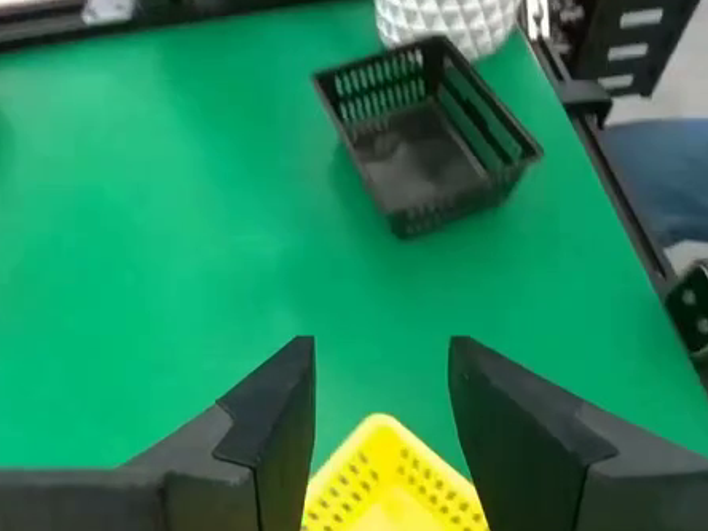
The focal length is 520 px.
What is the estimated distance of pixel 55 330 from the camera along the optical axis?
0.353 meters

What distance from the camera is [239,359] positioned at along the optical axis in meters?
0.331

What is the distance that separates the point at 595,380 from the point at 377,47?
0.359 metres

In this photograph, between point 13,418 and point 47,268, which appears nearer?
point 13,418

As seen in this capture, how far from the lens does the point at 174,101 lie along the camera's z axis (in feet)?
1.577

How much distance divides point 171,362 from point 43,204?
0.201 meters

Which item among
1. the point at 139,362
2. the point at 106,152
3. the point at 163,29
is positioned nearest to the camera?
the point at 139,362

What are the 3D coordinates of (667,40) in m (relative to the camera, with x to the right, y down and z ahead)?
(0.381, -0.274, 0.640)

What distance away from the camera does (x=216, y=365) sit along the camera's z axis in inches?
12.97

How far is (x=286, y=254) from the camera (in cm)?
37.4

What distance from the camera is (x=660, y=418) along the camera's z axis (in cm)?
29.2

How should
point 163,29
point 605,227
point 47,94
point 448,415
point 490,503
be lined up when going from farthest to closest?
1. point 163,29
2. point 47,94
3. point 605,227
4. point 448,415
5. point 490,503

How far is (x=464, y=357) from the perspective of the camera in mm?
93

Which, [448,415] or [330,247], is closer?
[448,415]

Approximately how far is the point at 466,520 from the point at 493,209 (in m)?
0.219

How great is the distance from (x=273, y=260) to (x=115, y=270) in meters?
0.120

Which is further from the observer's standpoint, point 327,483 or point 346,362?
point 346,362

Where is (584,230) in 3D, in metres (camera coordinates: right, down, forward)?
(0.160, -0.024, 0.364)

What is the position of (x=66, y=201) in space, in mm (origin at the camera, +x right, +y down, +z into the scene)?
(-241, -53, 421)

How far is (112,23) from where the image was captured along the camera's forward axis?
0.539m

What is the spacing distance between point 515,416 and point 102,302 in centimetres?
35.4

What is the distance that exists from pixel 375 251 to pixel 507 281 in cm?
9.2

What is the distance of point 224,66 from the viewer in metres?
0.504
